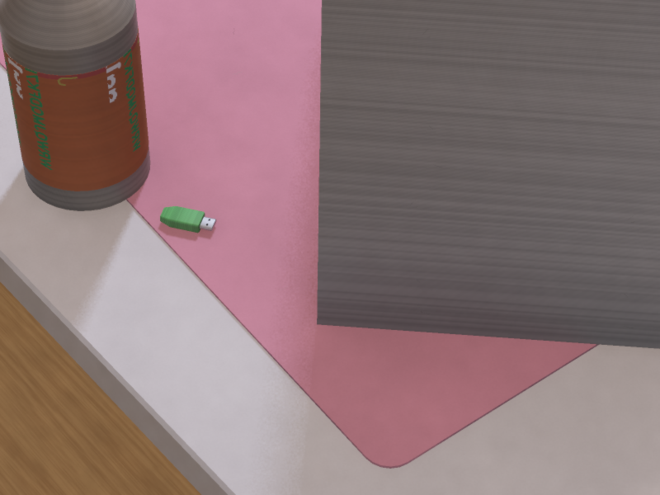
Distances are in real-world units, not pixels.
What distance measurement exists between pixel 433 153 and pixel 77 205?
229 millimetres

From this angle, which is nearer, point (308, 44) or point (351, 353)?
point (351, 353)

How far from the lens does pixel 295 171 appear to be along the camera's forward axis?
0.871 m

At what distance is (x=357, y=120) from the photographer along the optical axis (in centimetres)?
69.3

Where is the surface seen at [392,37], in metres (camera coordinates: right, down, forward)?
(0.026, -0.087, 0.658)

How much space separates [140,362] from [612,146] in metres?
0.254

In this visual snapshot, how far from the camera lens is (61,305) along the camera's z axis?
803 mm

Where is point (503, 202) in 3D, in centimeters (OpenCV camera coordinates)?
(7.9, -2.1, 72.2)

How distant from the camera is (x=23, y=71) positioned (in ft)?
2.574

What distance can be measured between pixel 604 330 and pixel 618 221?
0.077 meters

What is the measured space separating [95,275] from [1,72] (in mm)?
175

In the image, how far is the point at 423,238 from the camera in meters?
0.744

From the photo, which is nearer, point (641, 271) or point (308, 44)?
point (641, 271)

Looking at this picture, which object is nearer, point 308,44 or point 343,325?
point 343,325

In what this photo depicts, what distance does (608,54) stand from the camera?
65.5cm

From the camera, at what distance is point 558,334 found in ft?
2.577

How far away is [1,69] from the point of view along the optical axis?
0.928 metres
